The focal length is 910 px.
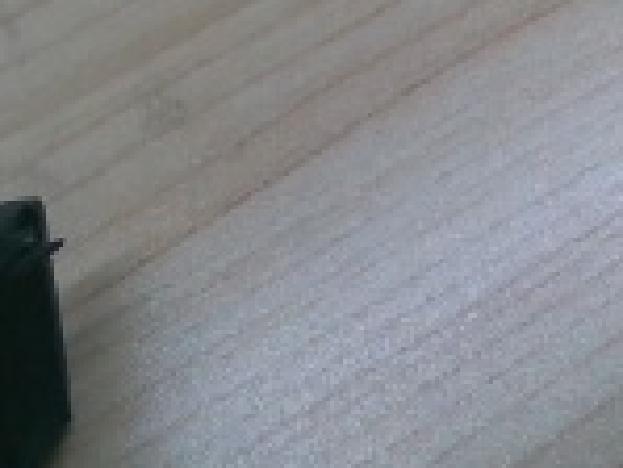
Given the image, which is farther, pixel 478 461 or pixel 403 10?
pixel 403 10

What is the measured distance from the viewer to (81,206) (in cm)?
11.0

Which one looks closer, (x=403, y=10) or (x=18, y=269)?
(x=18, y=269)

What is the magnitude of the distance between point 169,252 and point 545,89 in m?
0.05

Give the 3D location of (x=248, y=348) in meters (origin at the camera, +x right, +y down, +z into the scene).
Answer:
(-0.007, 0.012, 0.101)

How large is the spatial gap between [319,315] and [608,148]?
0.04 meters

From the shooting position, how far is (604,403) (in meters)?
0.09

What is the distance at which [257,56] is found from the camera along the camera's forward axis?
0.11 m

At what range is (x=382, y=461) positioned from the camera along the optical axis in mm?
95

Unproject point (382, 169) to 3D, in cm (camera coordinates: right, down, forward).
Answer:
(0.9, -0.8, 10.7)

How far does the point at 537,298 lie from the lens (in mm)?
99

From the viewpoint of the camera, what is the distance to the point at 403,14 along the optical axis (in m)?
0.11

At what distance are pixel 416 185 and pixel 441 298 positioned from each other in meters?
0.01

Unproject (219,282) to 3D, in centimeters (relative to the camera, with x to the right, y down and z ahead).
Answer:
(-1.0, 0.5, 10.4)

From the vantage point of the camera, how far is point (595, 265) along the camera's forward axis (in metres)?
0.10

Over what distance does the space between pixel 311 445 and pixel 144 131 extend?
4.3 centimetres

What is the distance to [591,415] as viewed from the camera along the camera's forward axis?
0.09 meters

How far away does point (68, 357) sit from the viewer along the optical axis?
10.3cm

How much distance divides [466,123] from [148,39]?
0.04 meters
